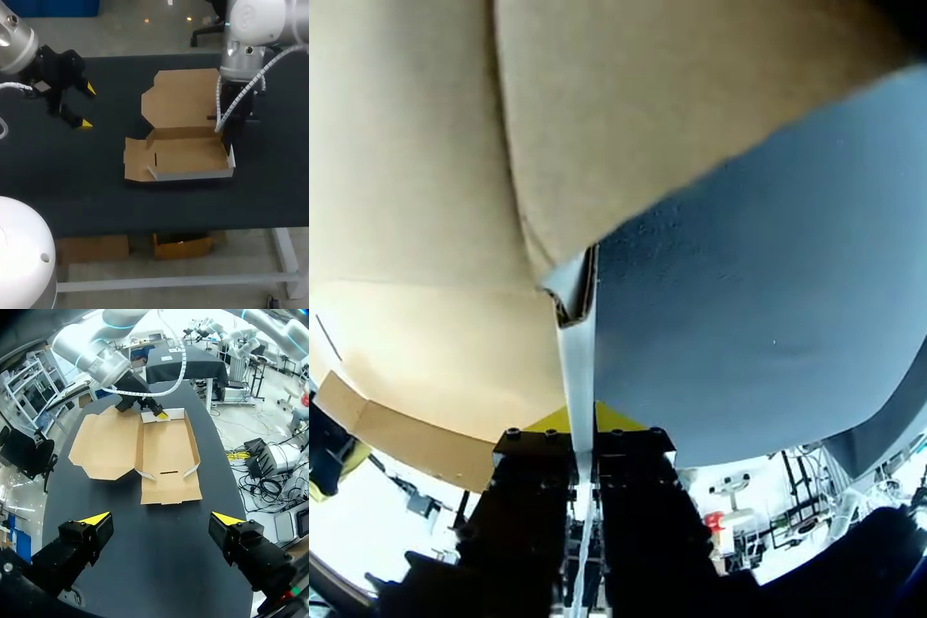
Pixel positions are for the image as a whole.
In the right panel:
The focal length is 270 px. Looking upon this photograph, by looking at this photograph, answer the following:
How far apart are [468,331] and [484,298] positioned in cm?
1.9

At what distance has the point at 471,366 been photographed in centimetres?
10.6

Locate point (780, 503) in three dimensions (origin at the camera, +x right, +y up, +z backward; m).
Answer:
(2.569, -2.864, -2.738)

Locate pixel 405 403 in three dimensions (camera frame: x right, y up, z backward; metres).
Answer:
(-0.137, -0.063, -0.130)

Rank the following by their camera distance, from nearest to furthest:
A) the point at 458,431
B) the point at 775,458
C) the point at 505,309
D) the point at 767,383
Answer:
the point at 505,309, the point at 458,431, the point at 767,383, the point at 775,458

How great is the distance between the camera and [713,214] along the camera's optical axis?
0.387 ft

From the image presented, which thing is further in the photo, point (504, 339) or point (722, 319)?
point (722, 319)

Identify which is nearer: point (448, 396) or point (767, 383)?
point (448, 396)

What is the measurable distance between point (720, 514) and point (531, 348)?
3600 mm

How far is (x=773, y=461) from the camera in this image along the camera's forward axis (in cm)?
180.7

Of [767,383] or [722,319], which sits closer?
[722,319]

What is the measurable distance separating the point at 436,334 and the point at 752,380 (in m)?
0.197

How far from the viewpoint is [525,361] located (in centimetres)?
10.3

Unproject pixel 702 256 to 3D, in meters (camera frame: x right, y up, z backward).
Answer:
(0.042, 0.026, -0.129)

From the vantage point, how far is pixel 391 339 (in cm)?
10.1

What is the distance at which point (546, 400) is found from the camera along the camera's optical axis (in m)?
0.115

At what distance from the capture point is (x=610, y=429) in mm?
86

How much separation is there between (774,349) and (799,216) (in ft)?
0.288

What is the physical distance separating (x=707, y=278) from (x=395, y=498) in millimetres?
5500

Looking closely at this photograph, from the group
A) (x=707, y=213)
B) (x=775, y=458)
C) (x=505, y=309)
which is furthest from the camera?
(x=775, y=458)

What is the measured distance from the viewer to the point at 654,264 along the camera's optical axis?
13.1cm

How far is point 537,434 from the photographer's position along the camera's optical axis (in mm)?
77

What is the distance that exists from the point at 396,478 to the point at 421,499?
0.701 m
